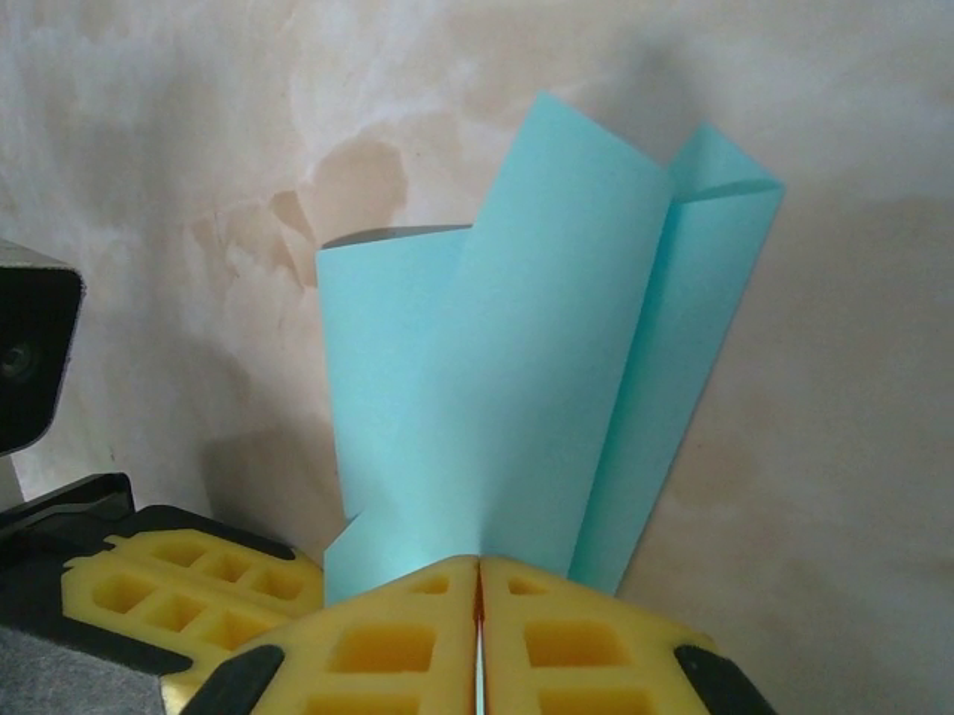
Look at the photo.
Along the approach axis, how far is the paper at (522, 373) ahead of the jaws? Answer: About 1.0 cm, forward only.
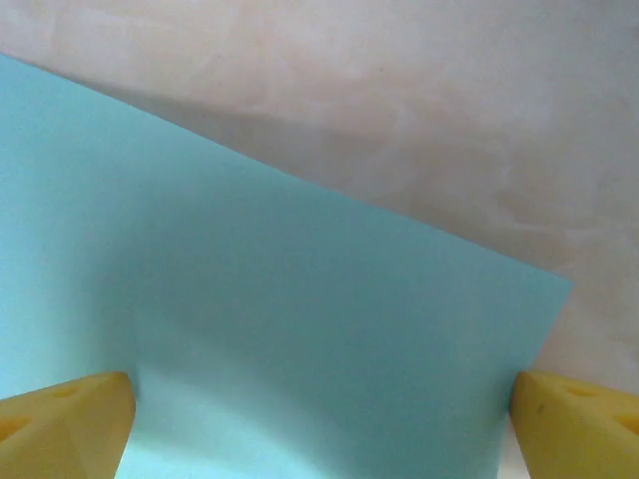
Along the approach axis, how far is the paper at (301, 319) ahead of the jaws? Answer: About 0.7 cm, forward only.
